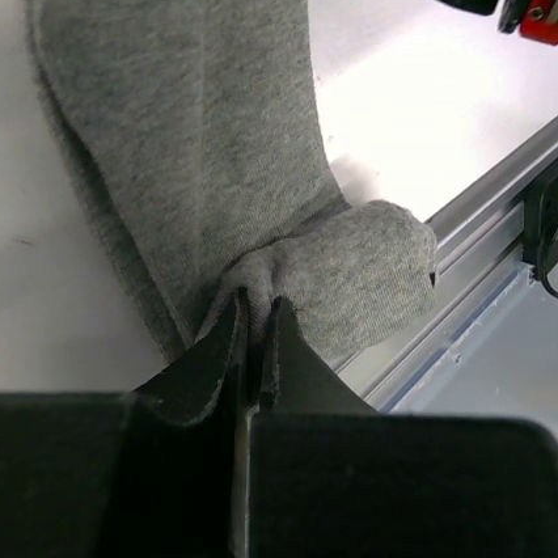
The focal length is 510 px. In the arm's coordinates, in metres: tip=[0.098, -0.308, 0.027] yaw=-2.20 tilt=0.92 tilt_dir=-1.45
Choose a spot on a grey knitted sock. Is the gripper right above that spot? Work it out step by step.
Grey knitted sock: at (169, 33)
Spot straight below the gripper: (219, 286)
Offset right in the picture ≈ -0.018 m
Offset up in the picture ≈ 0.074 m
Picture right, in the arm's axes = (cos(yaw), sin(yaw)) = (cos(-2.20), sin(-2.20)) = (-0.589, -0.808)
Picture up, in the arm's axes = (-sin(yaw), cos(yaw)) = (0.808, -0.589)
Move = offset right * picture right + offset up * picture up = -0.018 * (-0.589, -0.808) + 0.074 * (0.808, -0.589) = (0.070, -0.029) m
New position = tip + move = (0.098, -0.308) + (0.070, -0.029) = (0.168, -0.337) m
Length of the move = sqrt(0.070^2 + (-0.029)^2) = 0.076 m
Lined up (within 0.02 m)? 0.076 >= 0.02, so no
